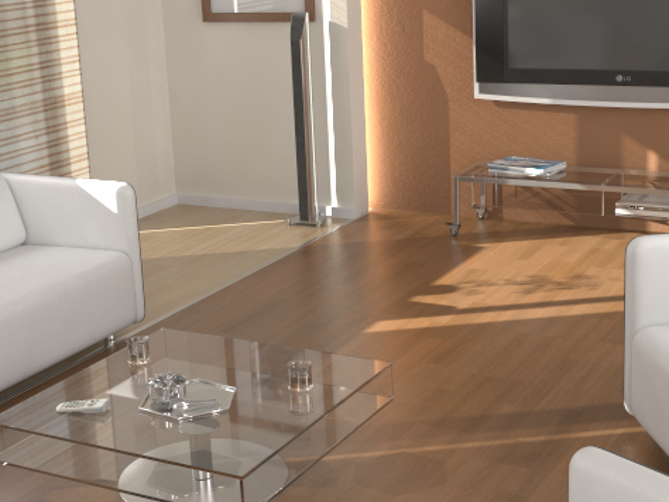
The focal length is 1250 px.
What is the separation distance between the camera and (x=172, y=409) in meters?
3.70

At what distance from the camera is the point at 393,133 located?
7094mm

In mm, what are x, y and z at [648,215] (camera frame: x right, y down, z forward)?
(1513, -176, 6122)

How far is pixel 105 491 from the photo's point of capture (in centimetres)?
388

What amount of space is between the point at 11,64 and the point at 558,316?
9.76ft

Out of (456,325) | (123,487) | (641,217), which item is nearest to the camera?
(123,487)

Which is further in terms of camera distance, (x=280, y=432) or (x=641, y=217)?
(x=641, y=217)

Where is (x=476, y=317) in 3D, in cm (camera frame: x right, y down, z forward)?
(60, 28, 533)

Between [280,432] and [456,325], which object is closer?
[280,432]

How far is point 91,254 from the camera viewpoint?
5118 millimetres

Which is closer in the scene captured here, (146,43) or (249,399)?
(249,399)

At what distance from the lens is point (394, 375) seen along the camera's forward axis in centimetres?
472

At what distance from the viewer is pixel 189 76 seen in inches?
289

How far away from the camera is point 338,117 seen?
6.95 metres

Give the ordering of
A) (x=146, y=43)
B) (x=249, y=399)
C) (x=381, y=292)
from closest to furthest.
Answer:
1. (x=249, y=399)
2. (x=381, y=292)
3. (x=146, y=43)

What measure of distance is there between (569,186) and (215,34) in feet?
7.49

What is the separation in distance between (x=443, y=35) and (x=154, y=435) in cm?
383

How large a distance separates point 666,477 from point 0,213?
3582 millimetres

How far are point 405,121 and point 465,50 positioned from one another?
546 millimetres

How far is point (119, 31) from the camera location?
698 cm

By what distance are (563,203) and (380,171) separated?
3.93 feet

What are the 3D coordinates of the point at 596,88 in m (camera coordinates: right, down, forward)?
(1.33, -0.83, 6.40)

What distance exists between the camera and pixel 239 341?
4257mm
